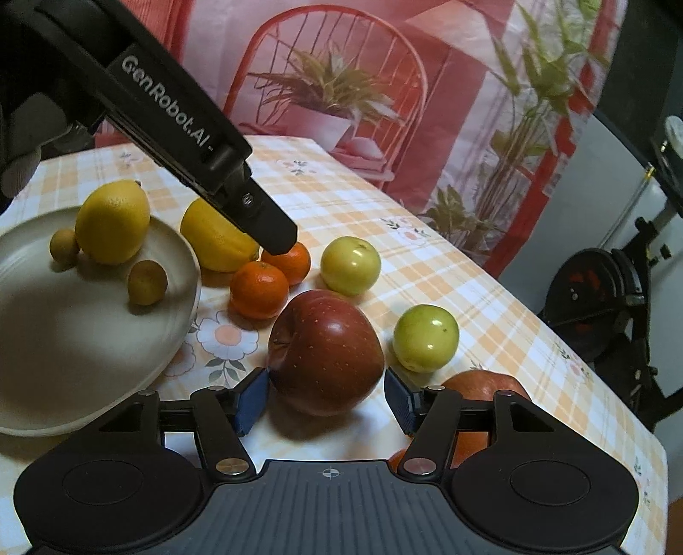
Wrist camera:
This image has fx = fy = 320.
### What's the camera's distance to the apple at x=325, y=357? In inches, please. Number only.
5.4

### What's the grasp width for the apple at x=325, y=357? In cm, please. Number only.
5.6

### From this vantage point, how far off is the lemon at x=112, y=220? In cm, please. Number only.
16.8

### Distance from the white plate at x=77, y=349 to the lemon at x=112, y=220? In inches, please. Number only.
3.3

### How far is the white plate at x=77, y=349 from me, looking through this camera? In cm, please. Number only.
14.3

